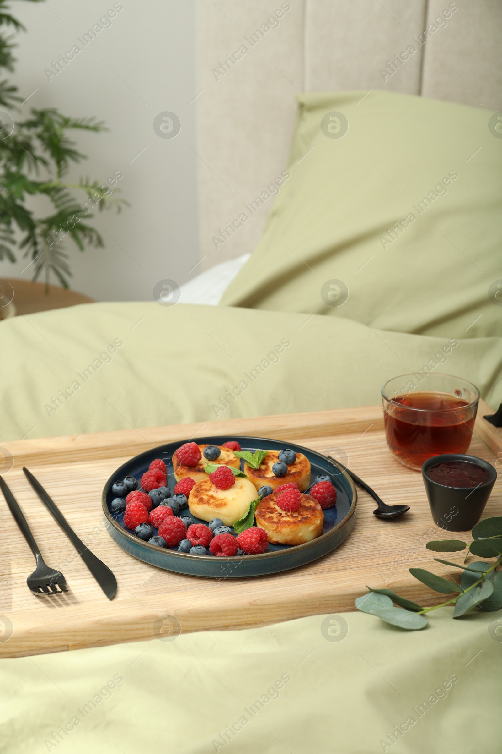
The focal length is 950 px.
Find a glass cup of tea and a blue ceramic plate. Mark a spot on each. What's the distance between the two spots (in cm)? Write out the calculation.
Glass cup of tea: pixel (428, 415), depth ≈ 109.3 cm
Blue ceramic plate: pixel (244, 562), depth ≈ 90.7 cm
Offset in the image plane ≈ 24.8 cm
Depth offset = 109.3 - 90.7 = 18.6 cm
Total distance = sqrt(offset in the image plane^2 + depth offset^2) = sqrt(24.8^2 + 18.6^2) = 31.0 cm
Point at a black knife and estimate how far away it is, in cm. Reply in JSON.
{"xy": [78, 543], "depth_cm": 95.6}
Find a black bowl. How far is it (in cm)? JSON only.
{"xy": [457, 498], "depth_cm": 97.1}
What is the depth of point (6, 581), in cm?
92.1
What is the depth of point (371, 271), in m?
1.413
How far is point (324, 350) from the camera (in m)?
1.294
